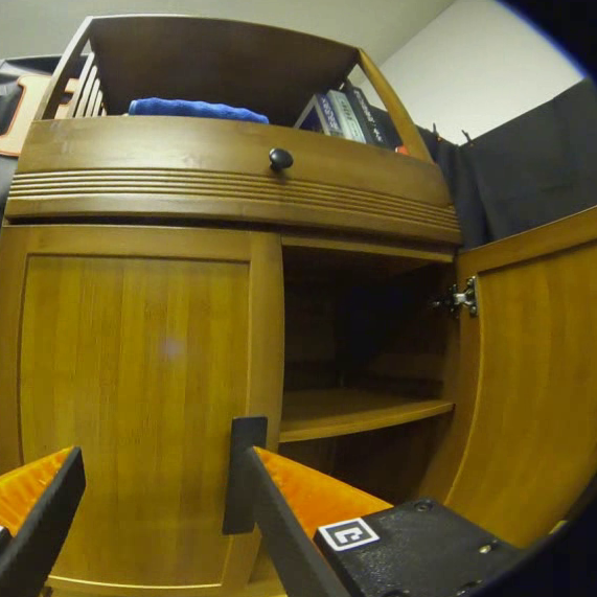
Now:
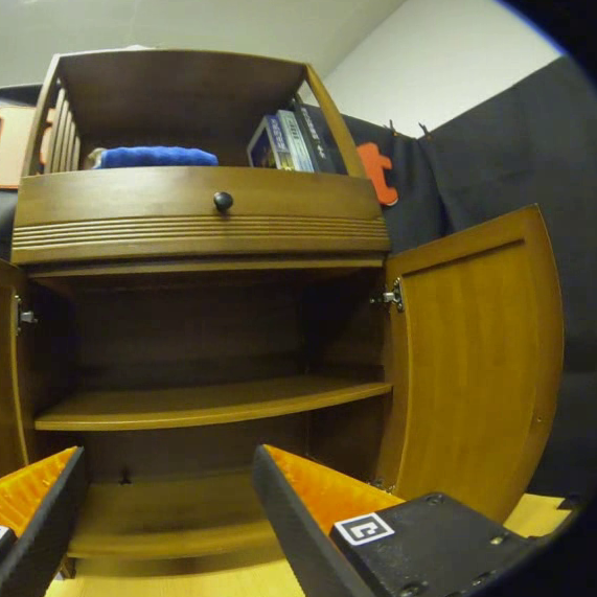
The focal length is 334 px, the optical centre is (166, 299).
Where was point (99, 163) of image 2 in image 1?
[128, 111]
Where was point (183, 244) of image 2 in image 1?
[228, 205]
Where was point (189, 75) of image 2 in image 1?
[233, 47]
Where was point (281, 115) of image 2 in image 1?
[333, 95]
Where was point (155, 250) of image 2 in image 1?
[192, 210]
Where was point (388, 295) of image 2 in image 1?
[459, 296]
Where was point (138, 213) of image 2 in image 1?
[173, 166]
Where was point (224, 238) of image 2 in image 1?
[279, 204]
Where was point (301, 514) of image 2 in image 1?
on the gripper
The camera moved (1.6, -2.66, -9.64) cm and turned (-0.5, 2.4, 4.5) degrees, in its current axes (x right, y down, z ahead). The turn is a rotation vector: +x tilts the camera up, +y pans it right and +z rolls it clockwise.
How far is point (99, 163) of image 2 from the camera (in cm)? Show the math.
Same point in image 1: (128, 111)
Lens distortion: too large to triangulate
Depth by eye ≈ 42.0 cm
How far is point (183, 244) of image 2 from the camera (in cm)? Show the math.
Same point in image 1: (228, 205)
Lens distortion: too large to triangulate
Depth by eye ≈ 37.1 cm
